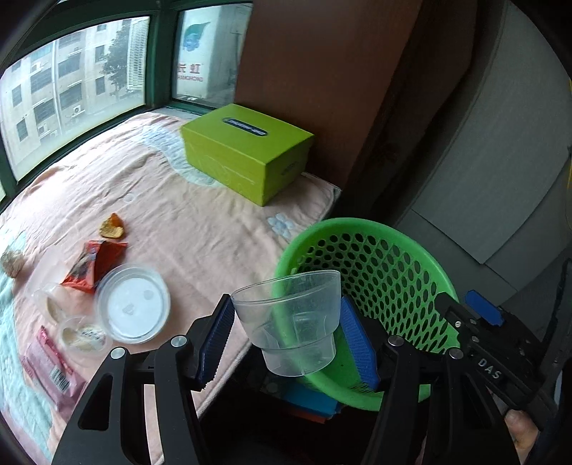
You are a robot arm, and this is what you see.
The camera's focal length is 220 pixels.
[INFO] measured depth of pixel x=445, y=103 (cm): 42.4
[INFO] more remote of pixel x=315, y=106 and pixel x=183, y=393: pixel x=315, y=106
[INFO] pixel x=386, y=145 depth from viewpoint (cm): 59.3
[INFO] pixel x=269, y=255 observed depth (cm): 29.8
